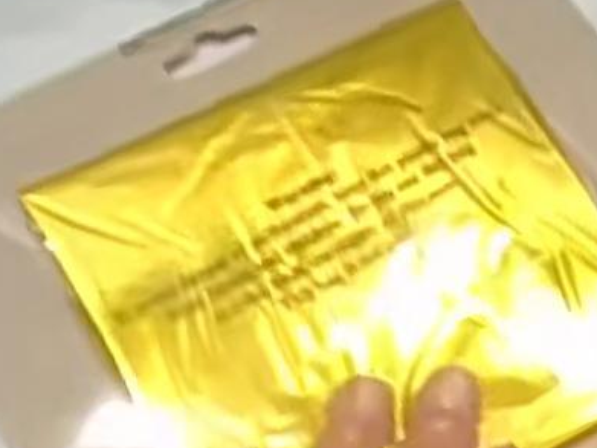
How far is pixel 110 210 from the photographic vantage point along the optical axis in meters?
0.304

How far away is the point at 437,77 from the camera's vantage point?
0.322 meters

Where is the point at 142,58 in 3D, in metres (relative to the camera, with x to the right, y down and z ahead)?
(-0.042, -0.044, 0.326)

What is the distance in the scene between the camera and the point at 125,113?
1.045 feet

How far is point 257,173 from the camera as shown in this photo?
0.308 meters

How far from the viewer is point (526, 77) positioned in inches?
12.90

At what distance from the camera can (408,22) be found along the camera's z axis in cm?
33.4

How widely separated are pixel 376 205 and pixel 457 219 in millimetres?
21

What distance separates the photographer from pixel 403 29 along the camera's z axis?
0.333m

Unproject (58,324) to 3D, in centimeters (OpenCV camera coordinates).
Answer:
(-5.9, 2.5, 29.6)

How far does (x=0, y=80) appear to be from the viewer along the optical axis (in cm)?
32.3

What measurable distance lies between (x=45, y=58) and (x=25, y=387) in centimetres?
9.1

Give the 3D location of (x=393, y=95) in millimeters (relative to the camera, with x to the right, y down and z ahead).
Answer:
(25, -34, 319)

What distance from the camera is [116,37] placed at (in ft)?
1.079

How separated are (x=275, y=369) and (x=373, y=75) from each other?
86 mm
